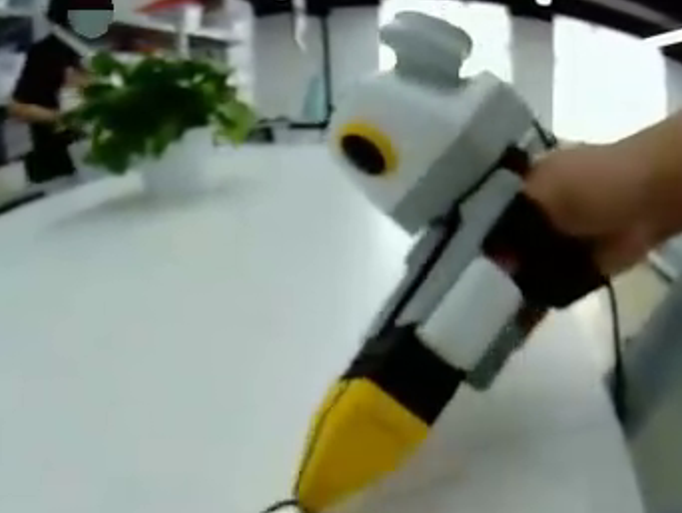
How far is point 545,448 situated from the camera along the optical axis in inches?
6.91

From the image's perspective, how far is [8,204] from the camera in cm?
185.7

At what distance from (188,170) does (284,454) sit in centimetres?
66.3

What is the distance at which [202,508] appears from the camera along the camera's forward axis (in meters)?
0.137

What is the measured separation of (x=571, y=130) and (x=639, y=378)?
16.913 feet

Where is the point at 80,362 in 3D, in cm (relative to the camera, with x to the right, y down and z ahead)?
(-16.8, 6.2, 23.2)

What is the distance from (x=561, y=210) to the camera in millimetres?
150

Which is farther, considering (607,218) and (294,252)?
(294,252)

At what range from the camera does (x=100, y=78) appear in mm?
662

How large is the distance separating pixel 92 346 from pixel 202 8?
4277 millimetres

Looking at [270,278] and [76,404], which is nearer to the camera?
[76,404]

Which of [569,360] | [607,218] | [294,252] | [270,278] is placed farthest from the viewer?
[294,252]

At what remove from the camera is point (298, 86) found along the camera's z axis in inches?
185.31

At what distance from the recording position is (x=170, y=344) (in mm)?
257

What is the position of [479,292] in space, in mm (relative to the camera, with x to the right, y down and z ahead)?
(41, 9, 120)

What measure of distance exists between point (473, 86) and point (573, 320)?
0.236 m

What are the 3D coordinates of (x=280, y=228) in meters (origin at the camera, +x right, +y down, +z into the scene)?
(-0.073, -0.035, 0.516)

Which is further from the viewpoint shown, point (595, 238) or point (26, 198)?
point (26, 198)

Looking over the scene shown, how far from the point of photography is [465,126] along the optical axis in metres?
0.143

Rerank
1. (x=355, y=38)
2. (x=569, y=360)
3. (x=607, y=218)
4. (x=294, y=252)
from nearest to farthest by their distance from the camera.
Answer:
(x=607, y=218) < (x=569, y=360) < (x=294, y=252) < (x=355, y=38)

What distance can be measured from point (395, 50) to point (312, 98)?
200.6 centimetres

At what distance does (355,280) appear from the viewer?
361 mm

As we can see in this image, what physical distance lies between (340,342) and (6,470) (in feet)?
0.684
